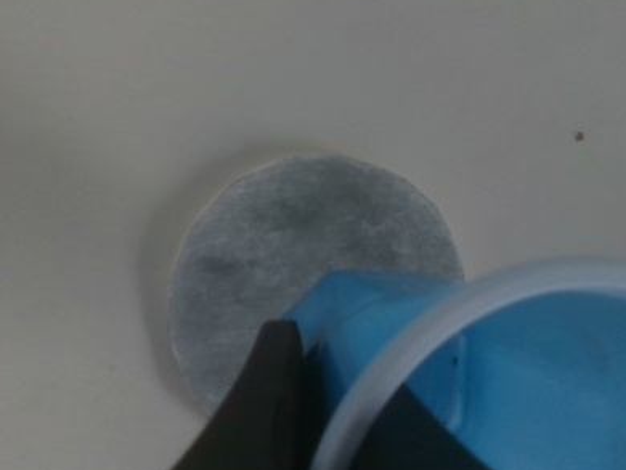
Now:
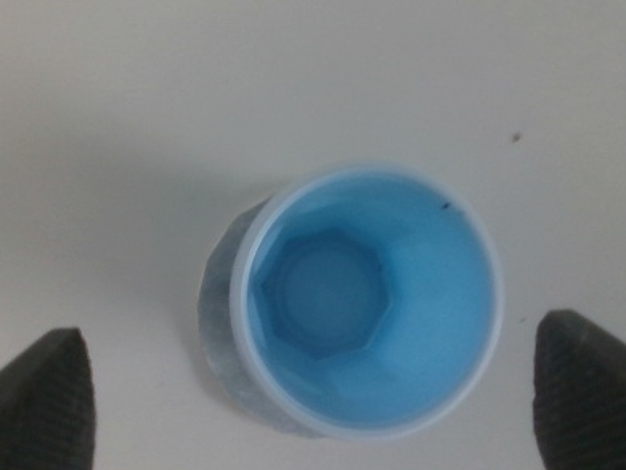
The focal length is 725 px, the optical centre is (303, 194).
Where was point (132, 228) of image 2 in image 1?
[106, 154]
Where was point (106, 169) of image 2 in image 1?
[83, 72]
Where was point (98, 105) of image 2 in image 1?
out of view
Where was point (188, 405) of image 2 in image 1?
[146, 385]
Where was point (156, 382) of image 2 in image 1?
[110, 352]
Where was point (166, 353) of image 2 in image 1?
[127, 318]
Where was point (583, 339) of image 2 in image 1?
on the gripper
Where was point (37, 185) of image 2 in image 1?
out of view
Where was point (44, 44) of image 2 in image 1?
out of view
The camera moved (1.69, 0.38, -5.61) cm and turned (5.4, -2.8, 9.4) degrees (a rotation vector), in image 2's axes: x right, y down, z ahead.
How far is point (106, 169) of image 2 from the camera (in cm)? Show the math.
In image 1: (83, 72)
Lens distortion: small
Without the rotation = (83, 72) rotated by (-5.4, 2.8, -9.4) degrees = (112, 176)
Shift in y = 176 - 169 = 7 px, too small to triangulate
Depth by eye ≈ 26.2 cm
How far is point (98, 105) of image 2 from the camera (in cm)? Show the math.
In image 1: out of view, so can't triangulate
Depth by eye ≈ 26.5 cm
